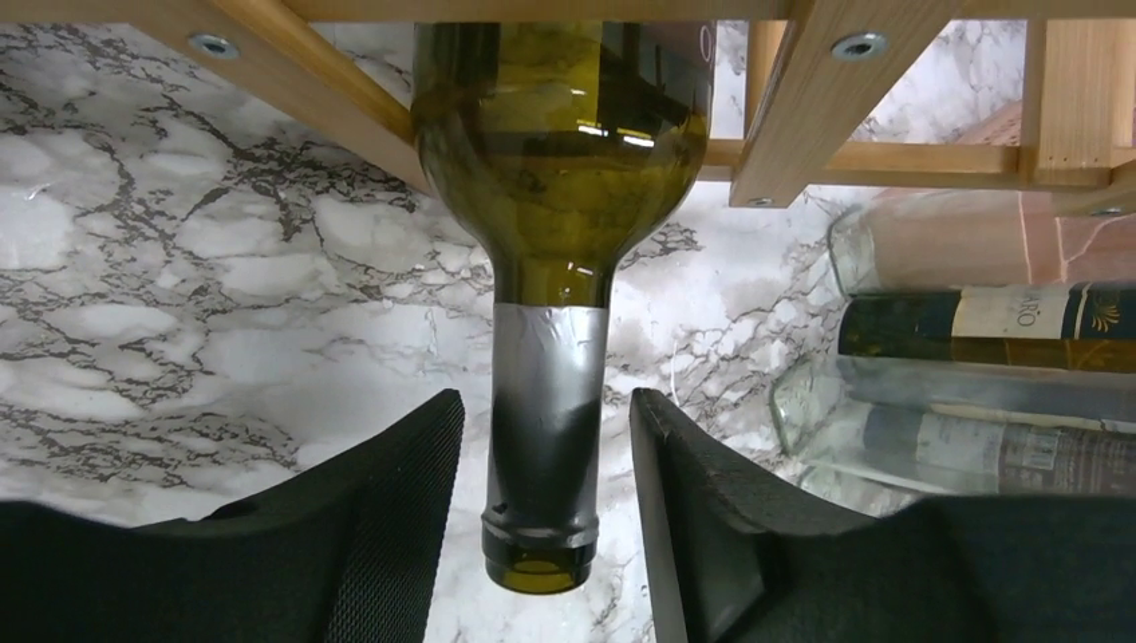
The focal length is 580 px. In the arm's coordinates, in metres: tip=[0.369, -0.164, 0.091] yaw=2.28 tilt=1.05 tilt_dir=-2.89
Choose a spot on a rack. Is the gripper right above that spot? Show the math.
Rack: pixel (833, 47)
Going straight down, the gripper lands at: (544, 401)
Offset right in the picture: about -0.003 m
Offset up in the picture: about 0.058 m
Picture right, in the arm's axes = (cos(yaw), sin(yaw)) = (cos(2.28), sin(2.28)) = (-0.651, 0.759)
Picture up, in the arm's axes = (-sin(yaw), cos(yaw)) = (-0.759, -0.651)
Move = offset right * picture right + offset up * picture up = -0.003 * (-0.651, 0.759) + 0.058 * (-0.759, -0.651) = (-0.042, -0.040) m
Target = tip + move = (0.369, -0.164) + (-0.042, -0.040) = (0.327, -0.204) m
Distance to move = sqrt((-0.042)^2 + (-0.040)^2) = 0.058 m
Lined up (within 0.02 m)? 0.058 >= 0.02, so no
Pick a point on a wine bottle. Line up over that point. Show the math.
Wine bottle: pixel (1046, 327)
Going straight down, the gripper lands at: (544, 401)
Offset right in the picture: about 0.284 m
Offset up in the picture: about 0.020 m
Picture right, in the arm's axes = (cos(yaw), sin(yaw)) = (cos(2.28), sin(2.28)) = (-0.651, 0.759)
Picture up, in the arm's axes = (-sin(yaw), cos(yaw)) = (-0.759, -0.651)
Move = offset right * picture right + offset up * picture up = 0.284 * (-0.651, 0.759) + 0.020 * (-0.759, -0.651) = (-0.200, 0.203) m
Target = tip + move = (0.369, -0.164) + (-0.200, 0.203) = (0.169, 0.039) m
Distance to move = sqrt((-0.200)^2 + 0.203^2) = 0.285 m
Lined up before moving (within 0.02 m)? 0.285 >= 0.02, so no
